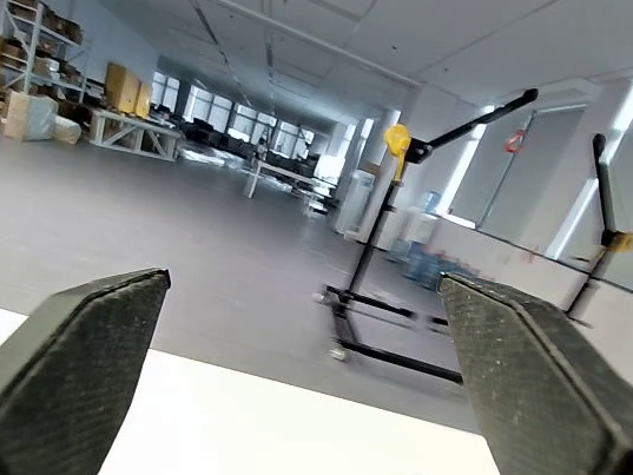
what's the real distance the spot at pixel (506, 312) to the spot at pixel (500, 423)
Straight line: 0.9 inches.
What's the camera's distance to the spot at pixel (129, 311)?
It's about 3.2 inches away.
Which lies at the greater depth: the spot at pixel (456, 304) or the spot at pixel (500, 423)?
It would be the spot at pixel (456, 304).
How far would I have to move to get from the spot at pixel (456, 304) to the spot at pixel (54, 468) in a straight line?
My estimate is 3.6 inches.
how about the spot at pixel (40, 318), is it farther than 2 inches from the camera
yes
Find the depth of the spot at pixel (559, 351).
Its depth is about 2.4 inches.
